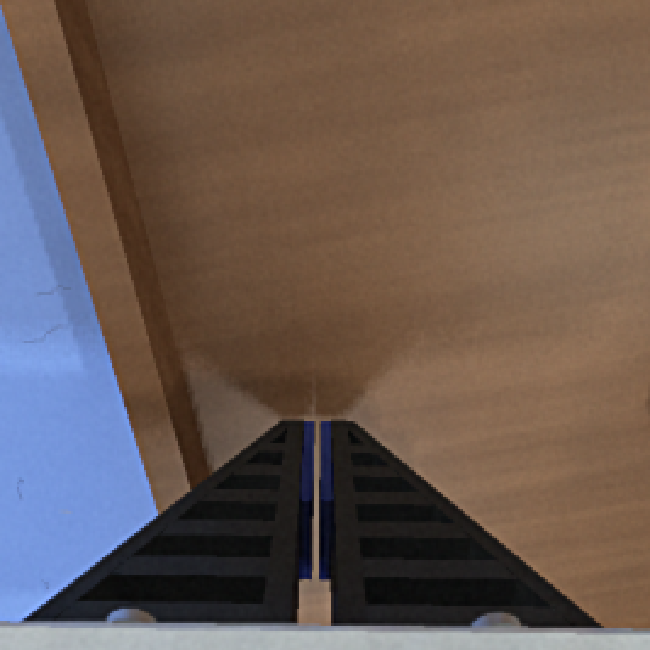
the tray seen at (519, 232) lateral displacement from the gripper axis: Right by 4cm.
point (551, 127) left or right of hand: Right.
Gripper-view vertical move to the tray: Up.
